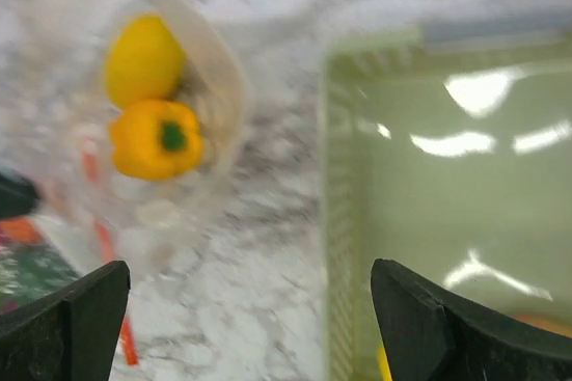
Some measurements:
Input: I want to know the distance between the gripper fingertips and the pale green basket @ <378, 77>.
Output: About 23.6 cm straight-line.
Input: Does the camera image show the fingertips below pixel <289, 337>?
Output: No.
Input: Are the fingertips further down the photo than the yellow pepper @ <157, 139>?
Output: Yes.
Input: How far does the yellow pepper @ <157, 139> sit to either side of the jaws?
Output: 8.5 cm left to line up with the yellow pepper @ <157, 139>.
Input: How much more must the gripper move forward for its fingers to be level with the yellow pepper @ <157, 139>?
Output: Still 19.1 cm.
